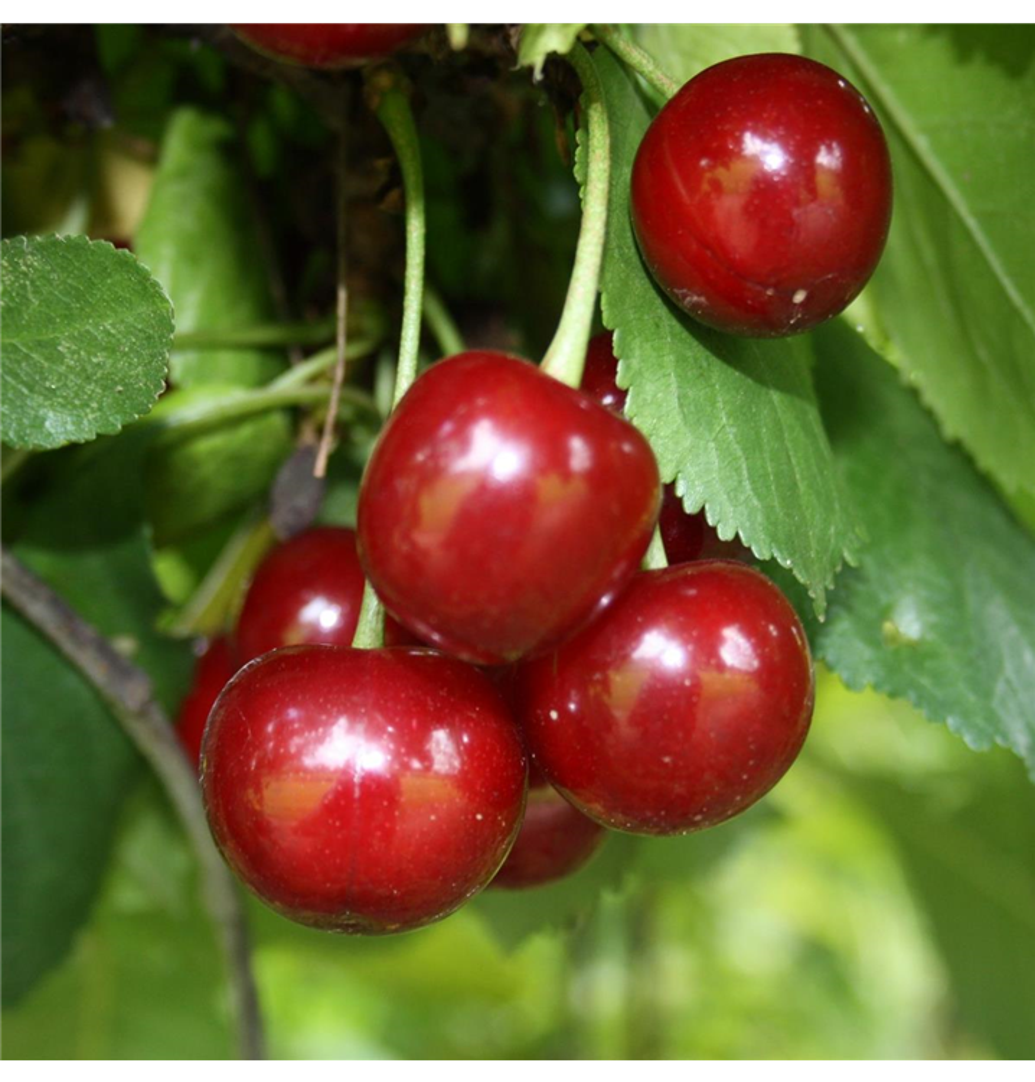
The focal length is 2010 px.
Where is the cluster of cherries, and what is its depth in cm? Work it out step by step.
Pixel: (542, 564)
Endpoints: (319, 925), (838, 81)
Apparent size = sqrt((838 - 319)^2 + (925 - 81)^2) = 991 px
Actual size: about 6.6 cm
Distance = focal length * actual size / apparent size = 2010 * 6.6 / 991 = 13.4 cm
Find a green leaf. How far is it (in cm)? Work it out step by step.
Pixel: (720, 397)
Endpoints: (594, 55), (823, 600)
Apparent size = sqrt((823 - 594)^2 + (600 - 55)^2) = 591 px
Actual size: about 4.3 cm
Distance = focal length * actual size / apparent size = 2010 * 4.3 / 591 = 14.6 cm
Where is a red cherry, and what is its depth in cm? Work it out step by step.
Pixel: (363, 785)
Endpoints: (202, 762), (522, 805)
Apparent size = sqrt((522 - 202)^2 + (805 - 762)^2) = 323 px
Actual size: about 2.2 cm
Distance = focal length * actual size / apparent size = 2010 * 2.2 / 323 = 13.7 cm
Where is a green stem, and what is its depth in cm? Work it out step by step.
Pixel: (412, 282)
Endpoints: (378, 645), (400, 82)
Apparent size = sqrt((400 - 378)^2 + (645 - 82)^2) = 563 px
Actual size: about 4.1 cm
Distance = focal length * actual size / apparent size = 2010 * 4.1 / 563 = 14.6 cm
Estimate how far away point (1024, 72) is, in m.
0.169
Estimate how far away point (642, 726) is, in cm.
13.4
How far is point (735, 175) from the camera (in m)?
0.135
